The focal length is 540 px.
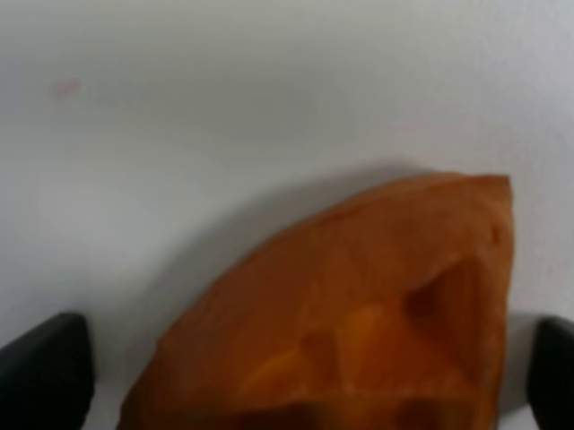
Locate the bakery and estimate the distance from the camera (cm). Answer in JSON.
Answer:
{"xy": [359, 323], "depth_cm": 8.5}

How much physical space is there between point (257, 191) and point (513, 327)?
57mm

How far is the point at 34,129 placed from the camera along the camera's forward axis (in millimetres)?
98

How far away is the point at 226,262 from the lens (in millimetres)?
105

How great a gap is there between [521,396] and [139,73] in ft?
0.323

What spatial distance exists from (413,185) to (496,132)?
18 mm

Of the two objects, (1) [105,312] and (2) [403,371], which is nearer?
(2) [403,371]

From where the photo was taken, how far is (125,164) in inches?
3.93

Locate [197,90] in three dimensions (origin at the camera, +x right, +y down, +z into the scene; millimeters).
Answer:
(-16, -21, 96)

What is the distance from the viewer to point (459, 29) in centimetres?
9.3

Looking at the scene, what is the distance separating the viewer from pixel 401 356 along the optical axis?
8.8 cm

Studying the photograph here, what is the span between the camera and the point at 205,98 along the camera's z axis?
0.317 feet

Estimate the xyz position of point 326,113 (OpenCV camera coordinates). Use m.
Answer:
(0.007, -0.018, 0.097)

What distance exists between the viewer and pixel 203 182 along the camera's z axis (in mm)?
101

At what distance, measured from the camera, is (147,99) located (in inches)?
3.81

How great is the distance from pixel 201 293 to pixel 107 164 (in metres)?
0.030
